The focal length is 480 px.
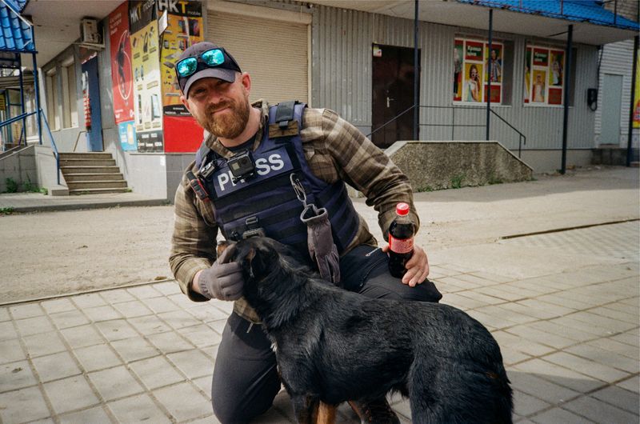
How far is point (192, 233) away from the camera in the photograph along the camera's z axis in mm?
2805

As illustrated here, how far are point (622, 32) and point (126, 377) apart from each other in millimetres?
19809

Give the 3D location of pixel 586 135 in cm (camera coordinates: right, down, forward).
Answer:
(1077, -308, 1927)

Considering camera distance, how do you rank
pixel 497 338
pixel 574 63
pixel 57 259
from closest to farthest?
pixel 497 338
pixel 57 259
pixel 574 63

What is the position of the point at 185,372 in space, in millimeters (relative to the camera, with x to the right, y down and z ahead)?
(-865, 1029, 3062)

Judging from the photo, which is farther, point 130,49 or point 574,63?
point 574,63

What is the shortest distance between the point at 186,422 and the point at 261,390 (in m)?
0.42

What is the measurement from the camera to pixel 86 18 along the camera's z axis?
13320 millimetres

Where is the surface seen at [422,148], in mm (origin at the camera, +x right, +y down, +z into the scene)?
(2608, -1626, 12203)

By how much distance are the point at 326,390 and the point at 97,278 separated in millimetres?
3963

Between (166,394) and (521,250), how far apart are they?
5085 mm

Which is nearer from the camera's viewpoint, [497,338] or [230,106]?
[230,106]

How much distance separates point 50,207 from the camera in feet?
33.3

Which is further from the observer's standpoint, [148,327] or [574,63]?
[574,63]

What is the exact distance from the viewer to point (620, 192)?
12.4 m

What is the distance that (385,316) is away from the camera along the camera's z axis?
190 centimetres

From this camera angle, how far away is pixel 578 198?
1130 cm

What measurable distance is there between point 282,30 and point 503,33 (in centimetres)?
827

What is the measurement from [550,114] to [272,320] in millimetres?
18724

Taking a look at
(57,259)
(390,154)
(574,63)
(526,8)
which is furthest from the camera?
(574,63)

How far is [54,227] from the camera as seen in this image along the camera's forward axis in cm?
829

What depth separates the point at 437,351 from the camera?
1.75 m

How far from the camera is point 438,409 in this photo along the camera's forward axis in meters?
1.72
